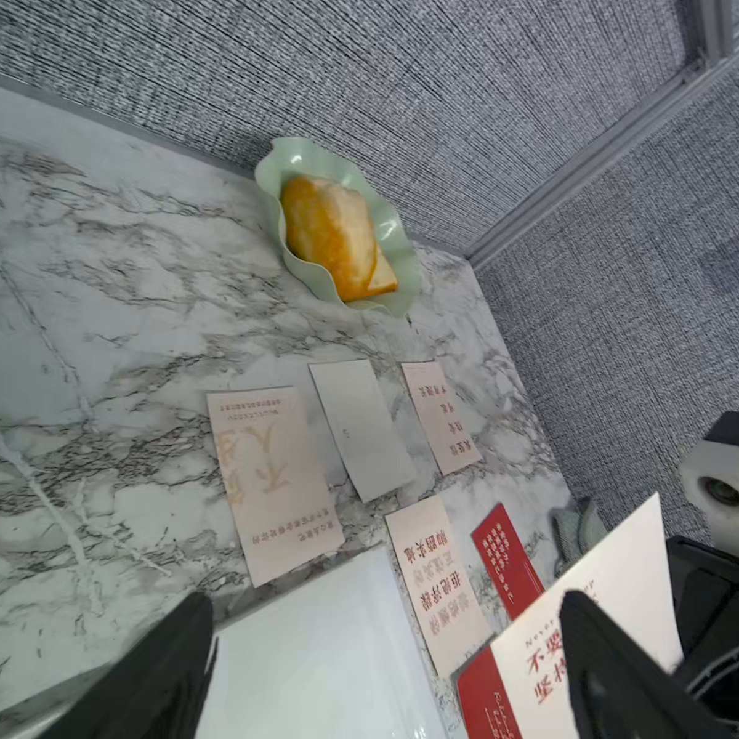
1. Quick one: depth of the cream card @ column 274, row 478?
Around 34.2 cm.
2. How far should the hand move laterally to line up with the cream card @ column 274, row 478?
Left 8.7 cm.
